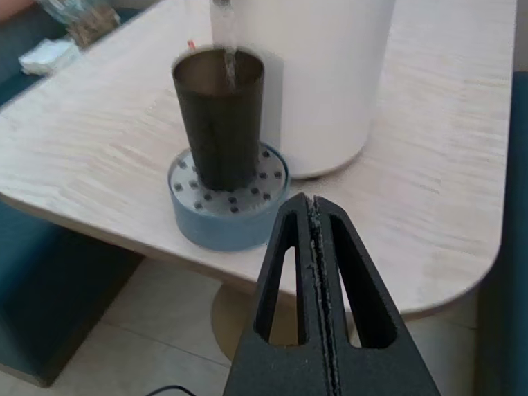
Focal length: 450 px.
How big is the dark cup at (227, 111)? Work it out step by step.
Actual span ≈ 12.5 cm
Edge pixels: (213, 48), (245, 185)
Apparent span = √((245 - 213)² + (185 - 48)²) = 141 px
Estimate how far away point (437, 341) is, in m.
1.207
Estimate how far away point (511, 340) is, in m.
0.746
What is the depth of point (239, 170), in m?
0.416
